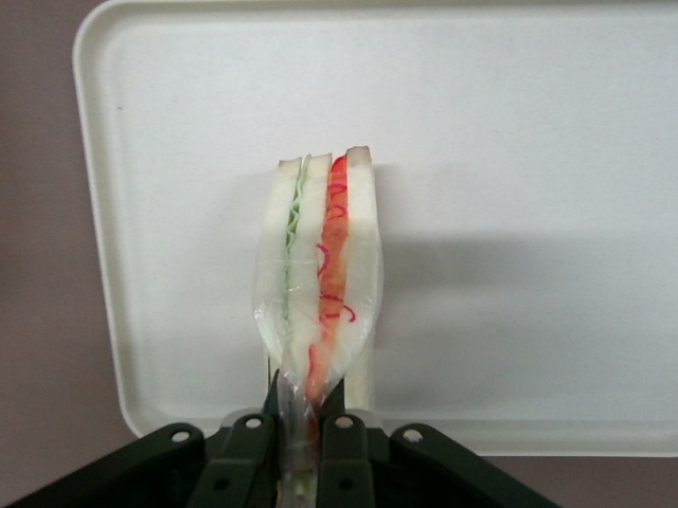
real distance the tray at pixel (509, 159) to point (558, 191):
0.035 m
estimated depth of point (326, 442):
0.107 m
the tray at pixel (509, 159) depth:
0.231 m
point (342, 431) depth:
0.113 m
point (498, 342) z-depth:
0.255 m
distance from camera to point (558, 191):
0.234 m
point (203, 79) depth value:
0.227 m
